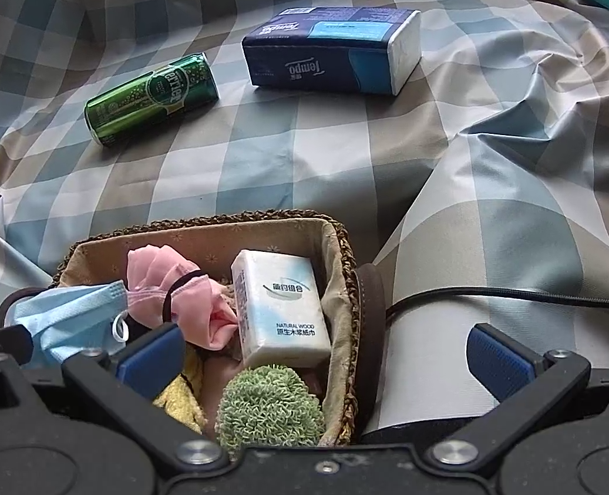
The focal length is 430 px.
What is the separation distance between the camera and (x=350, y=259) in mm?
277

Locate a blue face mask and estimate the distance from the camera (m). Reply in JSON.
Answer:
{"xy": [66, 320], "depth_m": 0.237}

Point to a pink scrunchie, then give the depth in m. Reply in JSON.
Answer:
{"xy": [181, 294], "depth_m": 0.267}

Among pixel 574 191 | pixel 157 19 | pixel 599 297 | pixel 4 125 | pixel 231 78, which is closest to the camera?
pixel 599 297

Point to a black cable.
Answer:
(582, 300)

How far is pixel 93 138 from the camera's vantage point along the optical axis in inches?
16.85

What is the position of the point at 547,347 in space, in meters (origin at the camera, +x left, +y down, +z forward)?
(-0.122, 0.053, 0.197)

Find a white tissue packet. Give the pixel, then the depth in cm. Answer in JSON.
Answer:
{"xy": [281, 306], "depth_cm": 27.4}

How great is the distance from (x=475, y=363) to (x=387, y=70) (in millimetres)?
314

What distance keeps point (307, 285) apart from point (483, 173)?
0.137 meters

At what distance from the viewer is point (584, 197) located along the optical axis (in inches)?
11.42

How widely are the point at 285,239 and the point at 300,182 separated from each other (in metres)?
0.056

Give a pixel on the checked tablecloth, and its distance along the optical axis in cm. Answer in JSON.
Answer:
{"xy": [524, 162], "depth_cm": 28.3}

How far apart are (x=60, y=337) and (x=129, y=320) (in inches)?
2.27

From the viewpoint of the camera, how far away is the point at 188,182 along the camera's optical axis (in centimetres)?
37.0

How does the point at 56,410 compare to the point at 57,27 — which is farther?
the point at 57,27

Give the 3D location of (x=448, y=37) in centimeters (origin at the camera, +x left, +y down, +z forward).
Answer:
(-16.1, -23.6, 44.0)

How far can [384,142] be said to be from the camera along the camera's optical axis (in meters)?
0.345

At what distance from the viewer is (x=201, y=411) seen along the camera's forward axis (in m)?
0.264

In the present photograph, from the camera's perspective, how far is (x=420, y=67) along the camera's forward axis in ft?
1.342

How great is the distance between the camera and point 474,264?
224 mm

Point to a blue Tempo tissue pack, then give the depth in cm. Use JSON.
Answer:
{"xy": [333, 51], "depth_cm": 37.7}

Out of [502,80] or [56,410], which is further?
[502,80]
